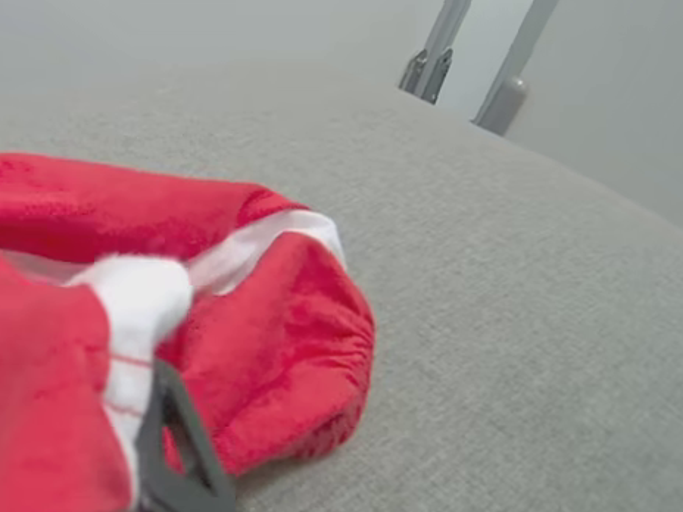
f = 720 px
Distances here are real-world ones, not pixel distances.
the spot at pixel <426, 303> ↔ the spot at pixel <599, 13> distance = 32 inches
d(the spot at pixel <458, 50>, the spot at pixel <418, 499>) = 44 inches
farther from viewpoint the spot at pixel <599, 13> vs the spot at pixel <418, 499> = the spot at pixel <599, 13>
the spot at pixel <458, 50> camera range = 50 inches
